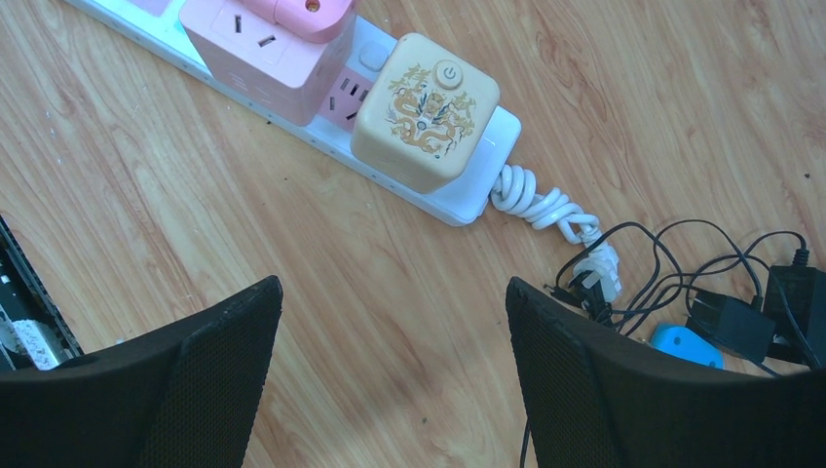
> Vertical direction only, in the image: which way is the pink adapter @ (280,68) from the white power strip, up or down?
up
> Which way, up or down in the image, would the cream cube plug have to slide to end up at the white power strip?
down
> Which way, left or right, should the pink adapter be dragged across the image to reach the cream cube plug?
right
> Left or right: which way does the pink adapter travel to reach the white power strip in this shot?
right
